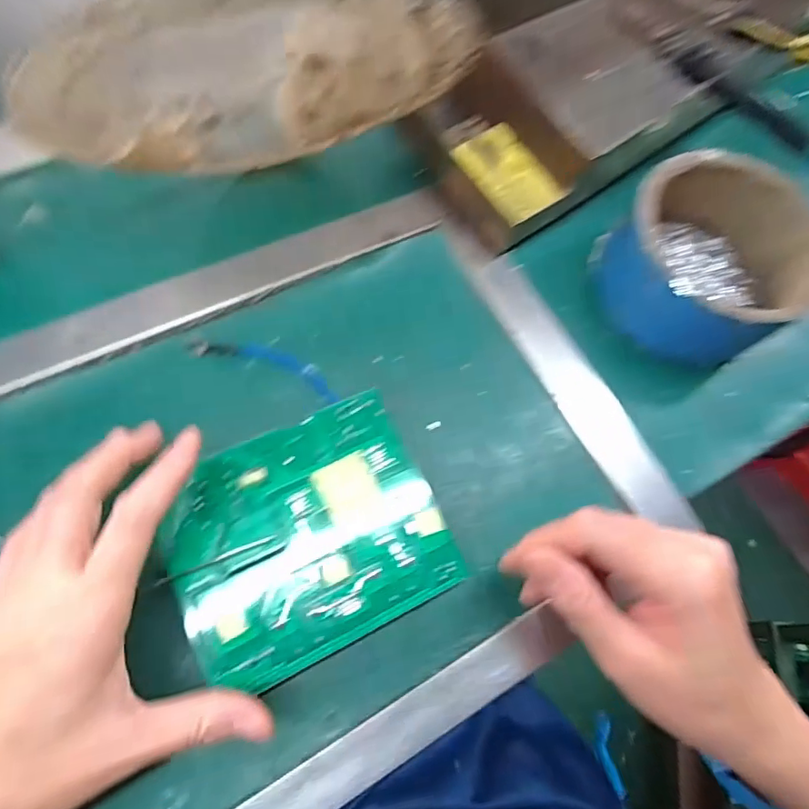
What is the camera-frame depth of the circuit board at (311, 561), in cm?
26.2
